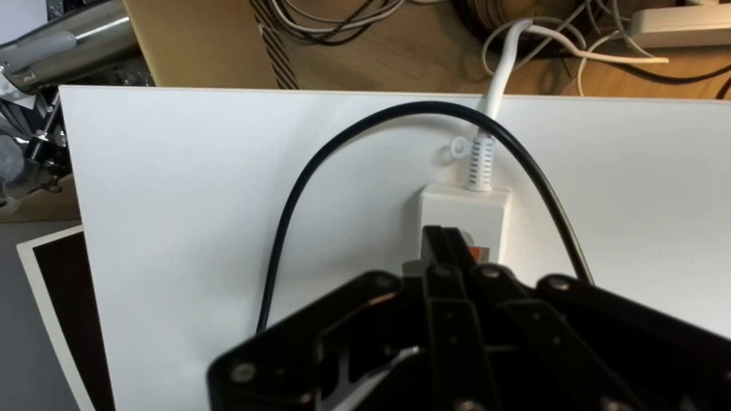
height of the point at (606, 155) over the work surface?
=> Around 0.0 cm.
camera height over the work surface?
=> Around 25.8 cm.
